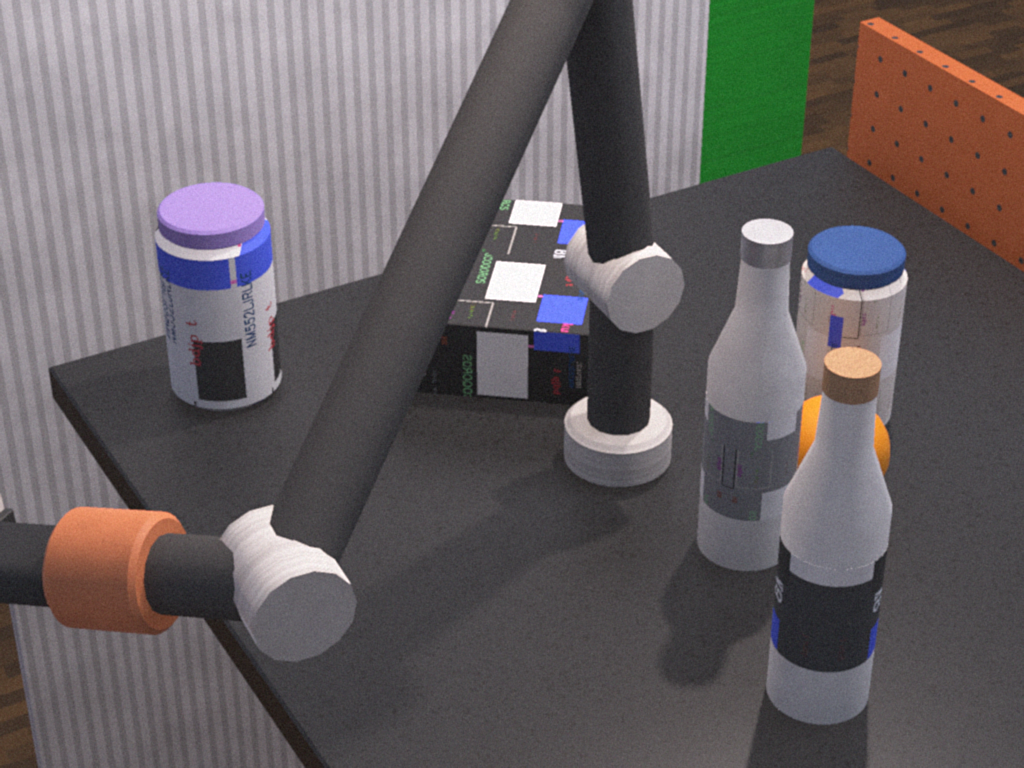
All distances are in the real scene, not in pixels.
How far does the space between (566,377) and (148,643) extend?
0.696 metres

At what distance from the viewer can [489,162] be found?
110.0 cm

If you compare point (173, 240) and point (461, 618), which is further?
point (173, 240)

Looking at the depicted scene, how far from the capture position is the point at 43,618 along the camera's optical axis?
1.878 meters

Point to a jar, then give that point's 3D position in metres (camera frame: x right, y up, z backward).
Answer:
(218, 296), at (-0.201, 0.060, -1.387)

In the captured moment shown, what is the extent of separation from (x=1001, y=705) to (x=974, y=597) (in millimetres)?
99

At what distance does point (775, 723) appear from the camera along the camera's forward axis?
1.178 meters

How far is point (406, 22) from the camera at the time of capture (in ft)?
5.772

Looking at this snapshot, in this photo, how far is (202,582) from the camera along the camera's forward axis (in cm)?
103.8

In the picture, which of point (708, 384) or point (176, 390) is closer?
point (708, 384)

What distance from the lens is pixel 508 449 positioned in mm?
1407

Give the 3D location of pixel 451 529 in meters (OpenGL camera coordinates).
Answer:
(-0.040, -0.095, -1.332)

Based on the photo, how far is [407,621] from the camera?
4.116ft

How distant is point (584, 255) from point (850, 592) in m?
0.303

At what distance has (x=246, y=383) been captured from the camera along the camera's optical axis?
56.39 inches

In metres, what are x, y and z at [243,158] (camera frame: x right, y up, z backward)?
(-0.231, 0.194, -1.744)

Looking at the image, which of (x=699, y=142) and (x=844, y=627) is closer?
(x=844, y=627)

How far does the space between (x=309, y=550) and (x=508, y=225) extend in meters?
0.567
